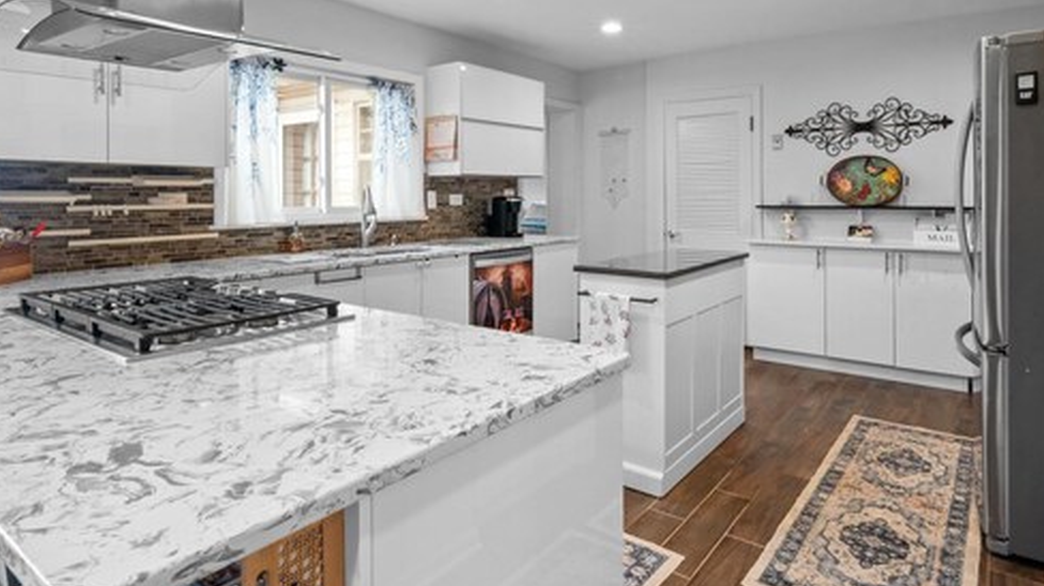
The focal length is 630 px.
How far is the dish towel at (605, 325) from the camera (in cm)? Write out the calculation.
Edges: (605, 292), (605, 347)
Physical size ≈ 24.6 cm
Apparent size = 347 − 292 = 55 px
Depth = focal length × physical size ÷ apparent size = 630 × 24.6 ÷ 55 = 281.8 cm
